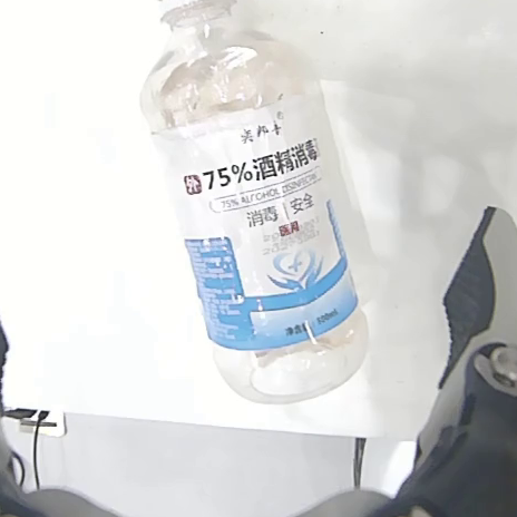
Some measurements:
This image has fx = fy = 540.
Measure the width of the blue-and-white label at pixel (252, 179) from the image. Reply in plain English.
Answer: Approximately 0.057 meters.
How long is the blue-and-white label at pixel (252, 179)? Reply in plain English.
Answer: Maybe 0.089 meters.
